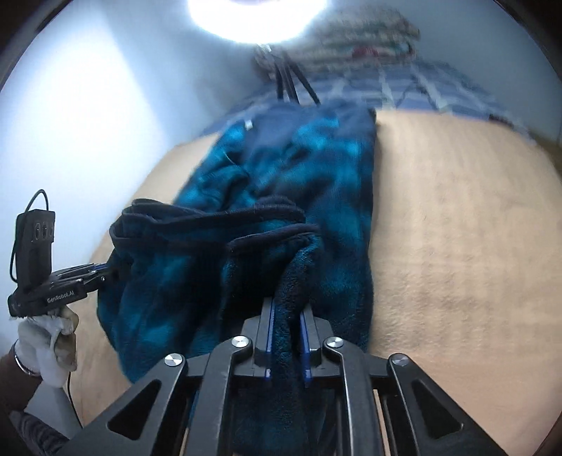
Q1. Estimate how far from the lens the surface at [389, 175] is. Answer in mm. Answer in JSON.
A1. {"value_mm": 241}

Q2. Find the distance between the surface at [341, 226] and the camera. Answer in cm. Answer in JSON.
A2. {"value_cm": 15.8}

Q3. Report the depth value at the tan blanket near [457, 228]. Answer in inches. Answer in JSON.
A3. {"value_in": 6.7}

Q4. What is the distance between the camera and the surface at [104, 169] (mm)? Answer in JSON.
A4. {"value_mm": 386}

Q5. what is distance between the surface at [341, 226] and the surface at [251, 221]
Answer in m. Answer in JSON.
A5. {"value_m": 0.067}

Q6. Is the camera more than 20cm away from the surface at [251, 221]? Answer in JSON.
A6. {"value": false}

